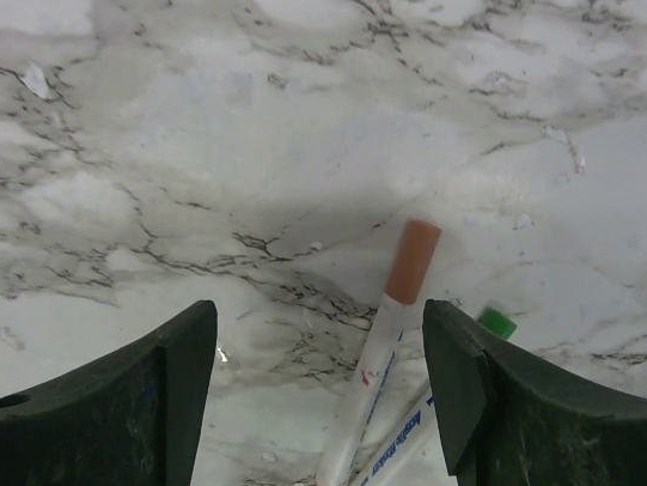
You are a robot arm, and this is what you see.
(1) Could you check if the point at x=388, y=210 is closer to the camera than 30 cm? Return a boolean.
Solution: True
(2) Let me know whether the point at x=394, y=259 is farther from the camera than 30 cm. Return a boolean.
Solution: False
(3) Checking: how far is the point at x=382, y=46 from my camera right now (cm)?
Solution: 17.0 cm.
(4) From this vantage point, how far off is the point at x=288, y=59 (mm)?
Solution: 173 mm.
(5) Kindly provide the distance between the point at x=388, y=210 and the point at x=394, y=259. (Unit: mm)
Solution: 19 mm.
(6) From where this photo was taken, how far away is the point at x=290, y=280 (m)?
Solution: 0.187 m.
